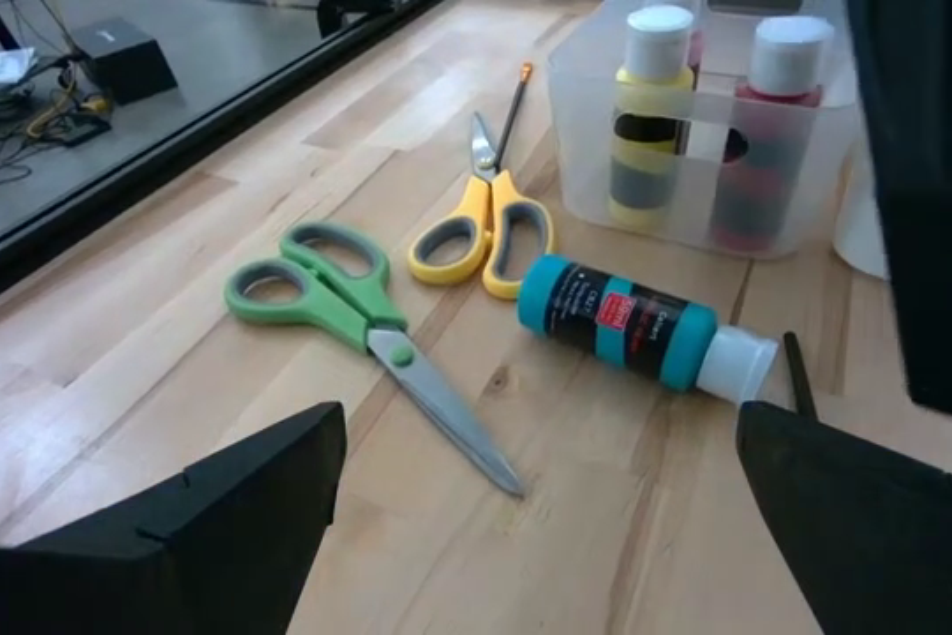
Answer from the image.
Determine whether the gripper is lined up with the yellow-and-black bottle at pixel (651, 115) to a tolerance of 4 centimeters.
no
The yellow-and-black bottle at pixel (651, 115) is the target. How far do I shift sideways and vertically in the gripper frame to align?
right 5.9 centimeters, then up 5.6 centimeters
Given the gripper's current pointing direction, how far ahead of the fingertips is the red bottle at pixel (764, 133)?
15.0 centimeters
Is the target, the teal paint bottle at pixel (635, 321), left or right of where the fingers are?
right
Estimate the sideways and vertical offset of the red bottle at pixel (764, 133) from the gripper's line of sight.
right 10.0 centimeters, then up 4.9 centimeters
